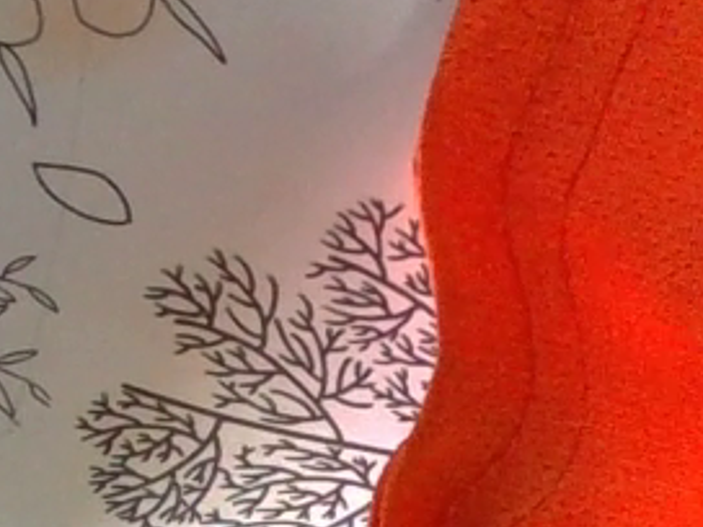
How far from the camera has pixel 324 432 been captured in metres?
0.103

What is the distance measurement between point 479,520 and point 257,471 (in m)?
0.023

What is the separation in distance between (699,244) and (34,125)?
0.062 m

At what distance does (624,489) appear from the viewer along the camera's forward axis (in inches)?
4.08

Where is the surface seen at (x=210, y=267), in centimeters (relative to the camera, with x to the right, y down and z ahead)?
(-1.3, 0.0, 9.5)

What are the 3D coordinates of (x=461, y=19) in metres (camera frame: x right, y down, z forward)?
(0.010, -0.021, 0.087)

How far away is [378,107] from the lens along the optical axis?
0.091m

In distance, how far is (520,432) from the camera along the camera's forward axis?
3.94 inches

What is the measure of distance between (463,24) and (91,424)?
5.3 cm

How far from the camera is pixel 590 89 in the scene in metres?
0.090

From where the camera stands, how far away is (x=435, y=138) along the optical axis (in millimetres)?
91

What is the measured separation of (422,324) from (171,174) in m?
0.028

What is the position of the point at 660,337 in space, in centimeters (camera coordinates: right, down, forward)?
(3.1, 0.7, 9.9)

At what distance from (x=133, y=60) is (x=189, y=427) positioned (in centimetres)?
3.7

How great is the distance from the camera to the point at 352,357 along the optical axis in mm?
100

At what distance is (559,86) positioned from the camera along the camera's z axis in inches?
3.54

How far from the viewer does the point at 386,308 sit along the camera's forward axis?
98mm
